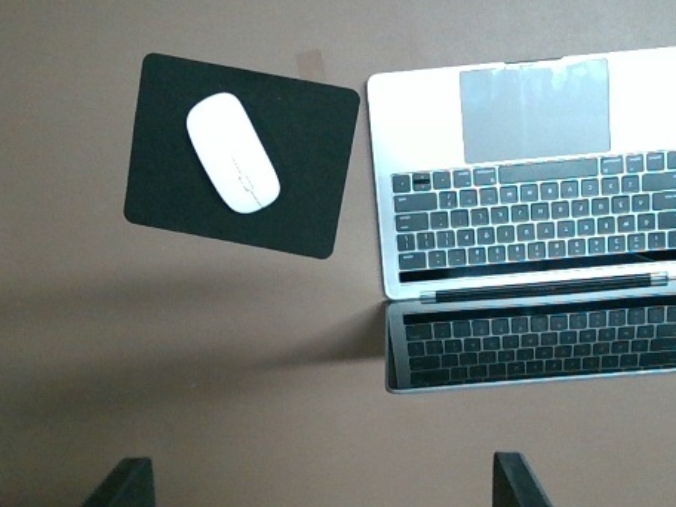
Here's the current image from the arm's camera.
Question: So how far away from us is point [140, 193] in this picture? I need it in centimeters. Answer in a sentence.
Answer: The distance between the lens and point [140, 193] is 56.1 cm.

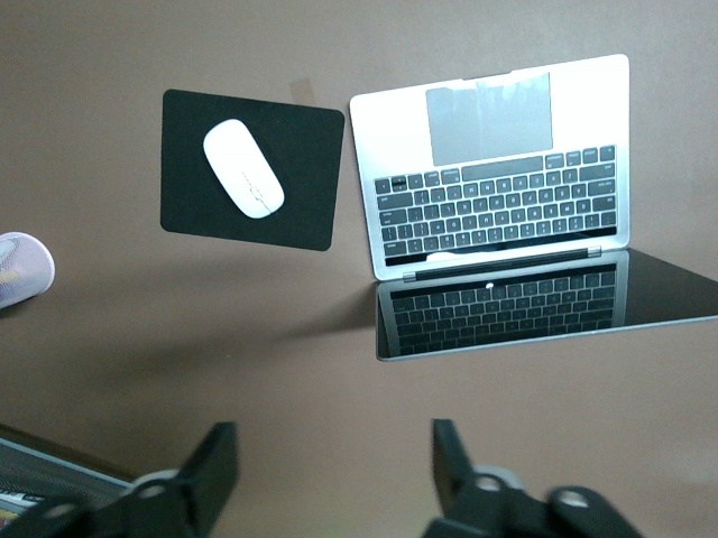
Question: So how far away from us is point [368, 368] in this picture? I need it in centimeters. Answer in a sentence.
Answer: The distance between the lens and point [368, 368] is 55.6 cm.

